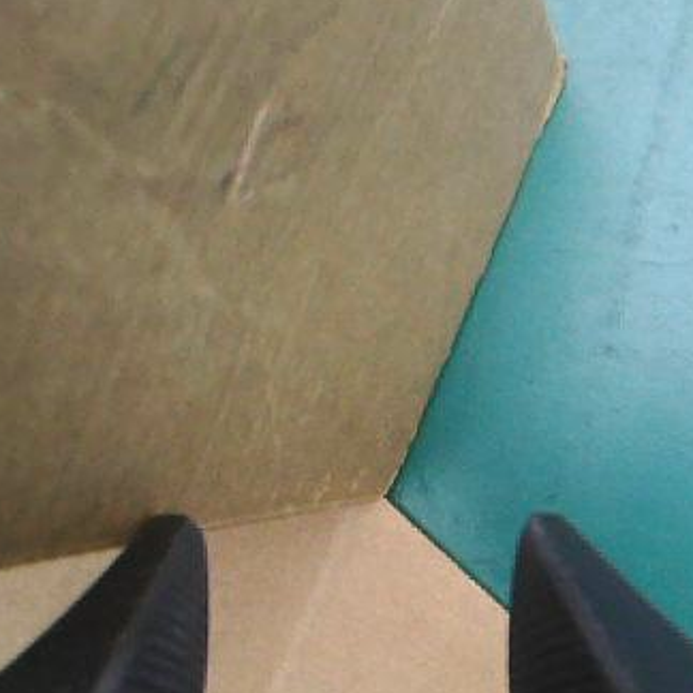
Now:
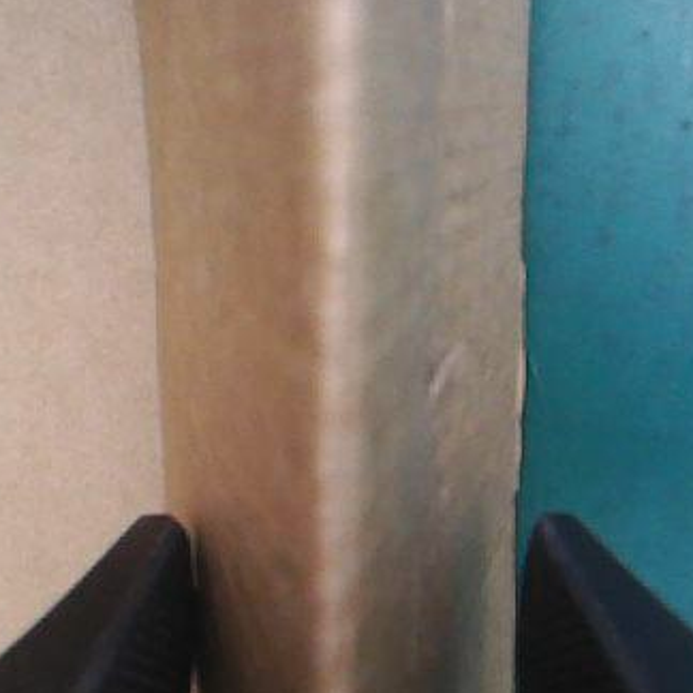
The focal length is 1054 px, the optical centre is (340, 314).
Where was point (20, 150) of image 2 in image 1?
out of view
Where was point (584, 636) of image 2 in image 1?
on the gripper
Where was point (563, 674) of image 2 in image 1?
on the gripper
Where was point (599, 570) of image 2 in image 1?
on the gripper
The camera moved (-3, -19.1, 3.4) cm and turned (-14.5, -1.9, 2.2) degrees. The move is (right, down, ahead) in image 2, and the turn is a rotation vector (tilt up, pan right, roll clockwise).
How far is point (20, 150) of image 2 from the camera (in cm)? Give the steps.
In image 1: out of view, so can't triangulate
Estimated depth: about 17.9 cm
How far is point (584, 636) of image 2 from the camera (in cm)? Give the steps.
In image 1: it moves with the camera, so can't triangulate
Estimated depth: about 9.4 cm
